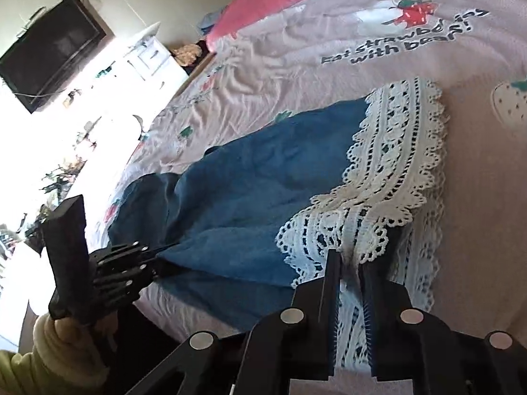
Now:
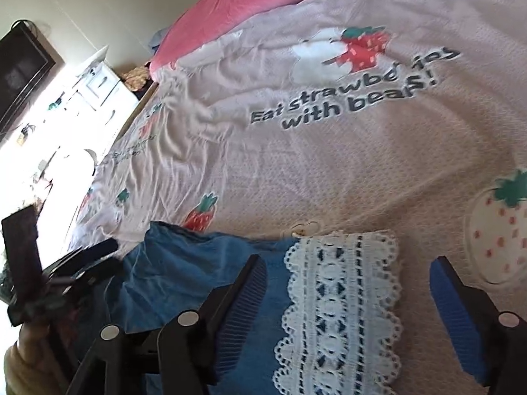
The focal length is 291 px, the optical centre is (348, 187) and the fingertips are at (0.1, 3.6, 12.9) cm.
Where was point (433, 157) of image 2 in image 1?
[468, 68]
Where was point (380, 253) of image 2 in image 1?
[433, 94]
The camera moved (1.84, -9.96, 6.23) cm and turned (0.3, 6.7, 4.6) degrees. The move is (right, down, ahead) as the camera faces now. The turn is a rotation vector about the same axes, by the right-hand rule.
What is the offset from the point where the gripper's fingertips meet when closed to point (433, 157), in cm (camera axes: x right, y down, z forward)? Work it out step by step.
Match in image 1: (468, 68)
Lens distortion: too large to triangulate
Estimated depth ~ 19.3 cm
Right of the camera ~ 5.8 cm
Down from the camera ~ -2.0 cm
Offset = (right, down, depth) - fingertips = (5.8, -2.0, 19.3) - (0.1, 3.6, 12.9) = (5.7, -5.6, 6.4) cm
Is that point where the fingertips would close? no
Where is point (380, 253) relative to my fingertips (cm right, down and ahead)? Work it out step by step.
Match in image 1: (433, 94)
Lens distortion: small
Without the rotation = (433, 94) rotated by (-0.3, -6.7, -4.6) degrees = (390, 93)
Shift in y = 93 - 253 = -160 px
Pixels from centre = 93 - 187 = -94 px
Depth = (focal length * move down - pixels from centre * move ahead) / shift = (291 * (-9.96) - (-94) * 6.23) / (-160) = (-2898.36 - (-585.62)) / (-160) = -2312.74 / (-160) = 14.5 cm
Right of the camera = (x - centre x) * depth / focal length = (380 - 348) * 14.5 / 291 = 1.6 cm
Down from the camera = (y - centre y) * depth / focal length = (253 - 187) * 14.5 / 291 = 3.3 cm
Offset = (right, down, depth) - fingertips = (1.6, 3.3, 14.5) - (0.1, 3.6, 12.9) = (1.5, -0.3, 1.6) cm
Is that point where the fingertips would close? maybe
